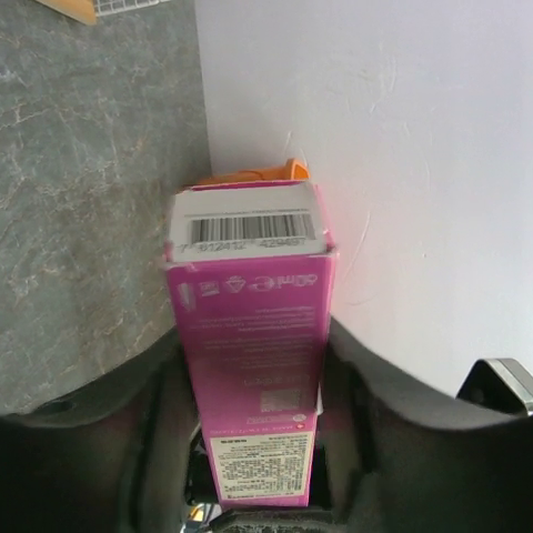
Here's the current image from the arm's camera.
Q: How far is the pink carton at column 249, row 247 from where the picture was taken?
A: about 9 cm
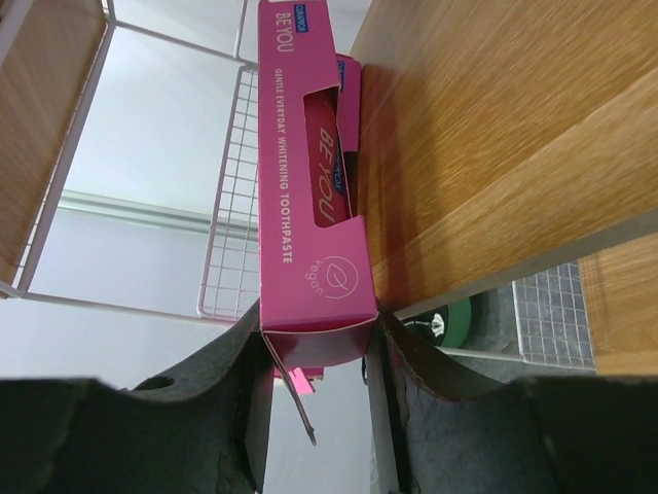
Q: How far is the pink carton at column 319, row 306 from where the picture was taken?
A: about 11 cm
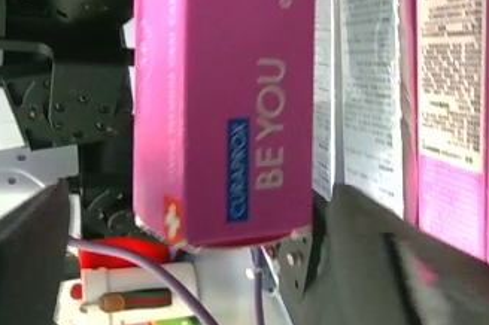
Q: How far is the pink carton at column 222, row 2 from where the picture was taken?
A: about 12 cm
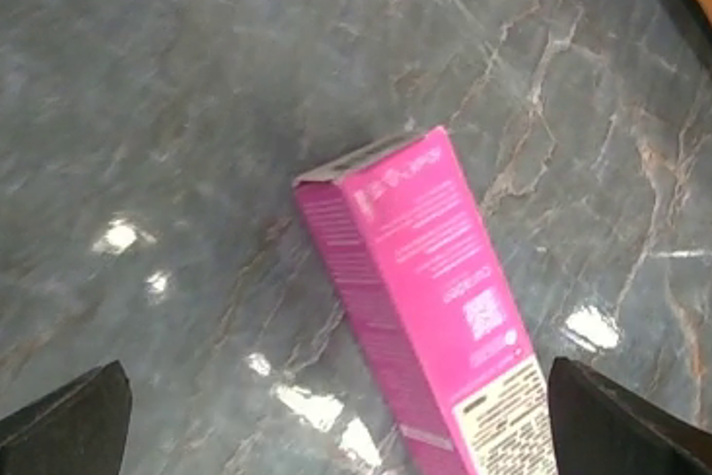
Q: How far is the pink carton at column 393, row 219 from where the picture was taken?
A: about 21 cm
